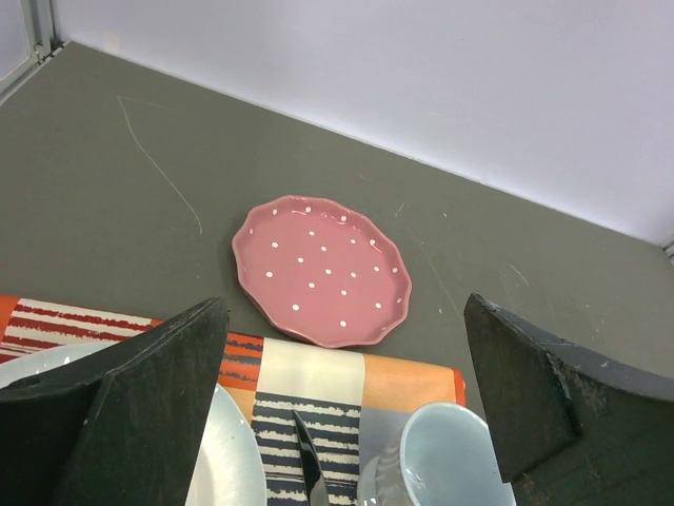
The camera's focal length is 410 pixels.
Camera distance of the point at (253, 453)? Roughly 274 millimeters from the viewpoint.
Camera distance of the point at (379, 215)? Roughly 559 millimeters from the viewpoint.
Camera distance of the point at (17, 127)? Roughly 426 millimeters from the viewpoint.
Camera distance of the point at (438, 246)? Roughly 565 millimeters from the viewpoint.
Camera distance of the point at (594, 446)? Roughly 71 millimeters from the viewpoint.
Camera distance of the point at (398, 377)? Roughly 375 millimeters from the viewpoint.
